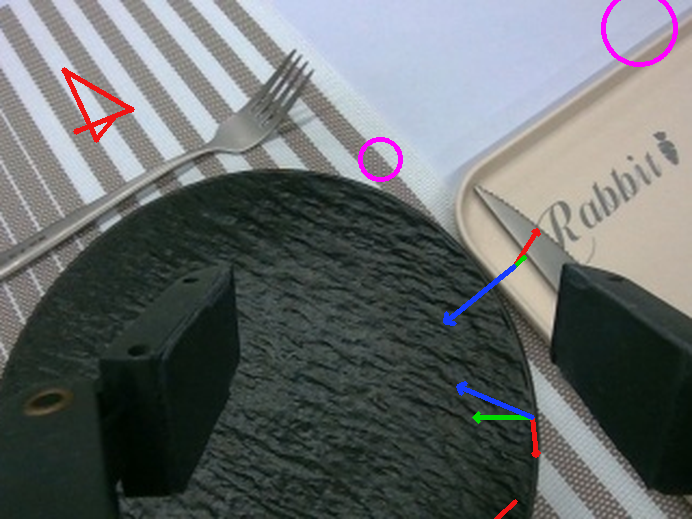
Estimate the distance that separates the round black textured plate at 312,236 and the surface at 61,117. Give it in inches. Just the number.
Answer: 6.4
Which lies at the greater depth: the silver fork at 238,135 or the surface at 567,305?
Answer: silver fork at 238,135
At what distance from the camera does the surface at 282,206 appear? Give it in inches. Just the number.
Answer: 8.4
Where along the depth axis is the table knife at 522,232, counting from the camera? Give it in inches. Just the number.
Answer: 8.7
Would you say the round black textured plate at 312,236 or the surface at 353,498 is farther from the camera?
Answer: round black textured plate at 312,236
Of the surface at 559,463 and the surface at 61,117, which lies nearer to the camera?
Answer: surface at 559,463
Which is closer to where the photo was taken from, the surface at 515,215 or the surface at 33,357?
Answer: surface at 33,357
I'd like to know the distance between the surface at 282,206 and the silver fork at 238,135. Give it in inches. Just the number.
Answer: 2.4
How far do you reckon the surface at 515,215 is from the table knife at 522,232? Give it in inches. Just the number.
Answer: 0.4
